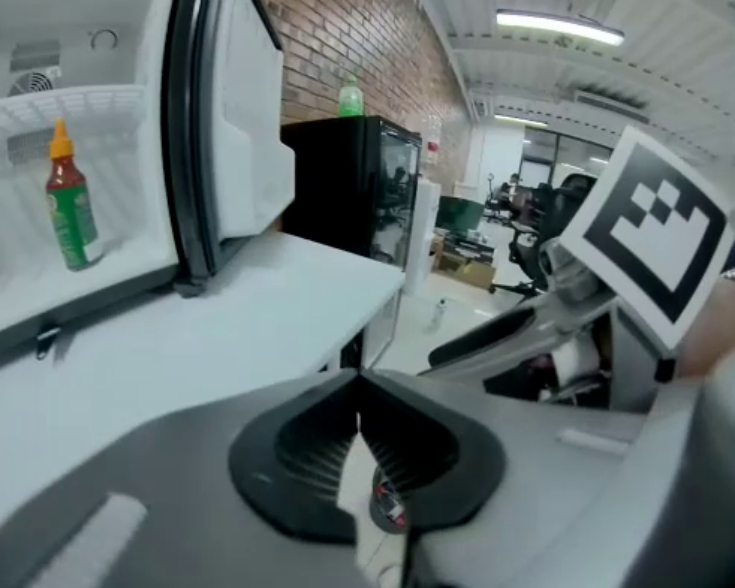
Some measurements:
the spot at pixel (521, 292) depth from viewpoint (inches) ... 68.2
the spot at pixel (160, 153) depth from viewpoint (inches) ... 6.2
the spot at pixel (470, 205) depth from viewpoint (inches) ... 95.8
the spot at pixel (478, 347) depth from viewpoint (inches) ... 7.0
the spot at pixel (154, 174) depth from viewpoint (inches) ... 6.5
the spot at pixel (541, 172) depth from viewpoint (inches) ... 155.6
